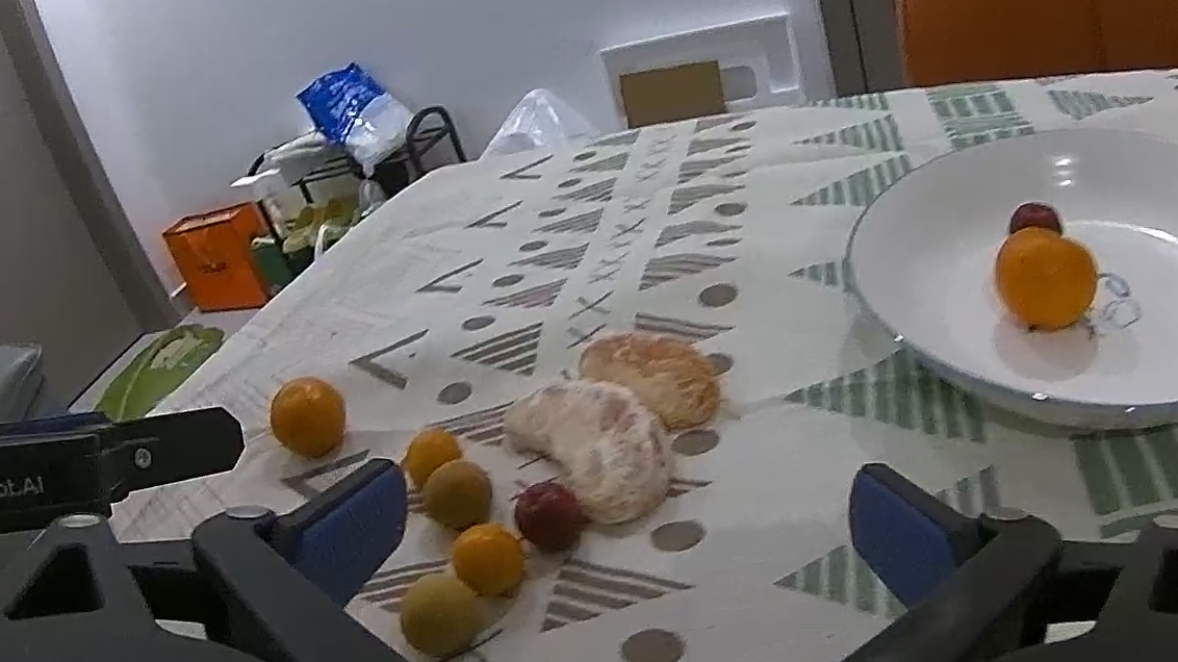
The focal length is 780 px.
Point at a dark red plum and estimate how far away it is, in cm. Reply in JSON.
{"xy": [549, 515], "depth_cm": 26.3}
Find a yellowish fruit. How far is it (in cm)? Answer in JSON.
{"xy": [443, 614], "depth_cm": 23.2}
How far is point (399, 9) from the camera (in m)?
1.939
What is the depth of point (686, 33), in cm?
175.1
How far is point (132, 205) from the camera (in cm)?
245.6
